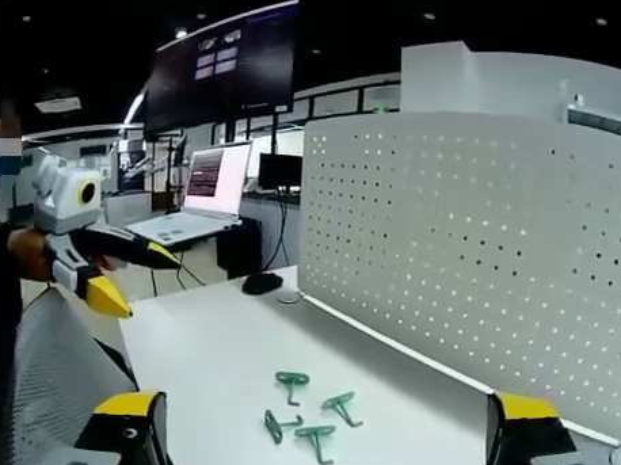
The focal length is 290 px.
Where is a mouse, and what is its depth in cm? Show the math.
Location: (261, 282)
Edge pixels: (243, 284), (281, 284)
Size in the image = 281 − 243 = 38 px
Real size ≈ 8.9 cm
Depth = focal length × real size ÷ size in the image = 290 × 8.9 ÷ 38 = 67.9 cm
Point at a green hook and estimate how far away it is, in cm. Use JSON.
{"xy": [336, 403], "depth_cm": 31.6}
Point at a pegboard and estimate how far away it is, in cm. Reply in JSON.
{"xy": [538, 255], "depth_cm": 26.8}
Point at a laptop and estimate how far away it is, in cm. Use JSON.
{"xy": [216, 176], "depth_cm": 86.1}
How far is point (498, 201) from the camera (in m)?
0.297
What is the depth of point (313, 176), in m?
0.541
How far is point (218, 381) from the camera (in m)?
0.348
